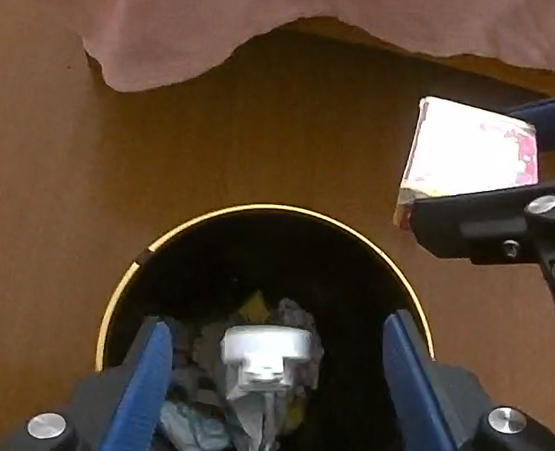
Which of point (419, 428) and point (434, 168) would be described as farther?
point (434, 168)

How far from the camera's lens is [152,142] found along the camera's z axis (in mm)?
658

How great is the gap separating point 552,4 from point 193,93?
1.568ft

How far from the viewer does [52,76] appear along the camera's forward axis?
25.84 inches

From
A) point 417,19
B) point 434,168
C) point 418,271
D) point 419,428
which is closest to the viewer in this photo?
point 419,428

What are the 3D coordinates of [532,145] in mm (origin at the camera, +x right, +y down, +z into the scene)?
(86, -26, 156)

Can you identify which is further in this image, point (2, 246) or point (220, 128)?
point (220, 128)

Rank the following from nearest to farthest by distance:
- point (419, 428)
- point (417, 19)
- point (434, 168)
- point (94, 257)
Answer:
point (419, 428), point (434, 168), point (417, 19), point (94, 257)

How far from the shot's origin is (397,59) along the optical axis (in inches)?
31.05

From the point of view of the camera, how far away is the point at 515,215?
4.67 inches

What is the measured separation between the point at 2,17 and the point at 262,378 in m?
0.65

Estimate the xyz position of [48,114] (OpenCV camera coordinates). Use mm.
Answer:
(-312, -148, 639)

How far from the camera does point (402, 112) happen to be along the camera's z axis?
0.76m

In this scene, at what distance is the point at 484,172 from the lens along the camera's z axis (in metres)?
0.15

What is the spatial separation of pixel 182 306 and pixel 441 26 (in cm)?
37.5

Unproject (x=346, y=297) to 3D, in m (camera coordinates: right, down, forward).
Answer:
(0.066, 0.069, 0.489)

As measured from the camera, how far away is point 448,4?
1.318ft

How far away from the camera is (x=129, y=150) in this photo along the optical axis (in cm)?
64.9

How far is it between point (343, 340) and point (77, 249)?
1.095 ft

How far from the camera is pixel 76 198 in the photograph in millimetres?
614

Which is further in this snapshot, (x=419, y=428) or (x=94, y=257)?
(x=94, y=257)

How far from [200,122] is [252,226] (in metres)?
0.31

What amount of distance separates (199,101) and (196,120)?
0.101 ft
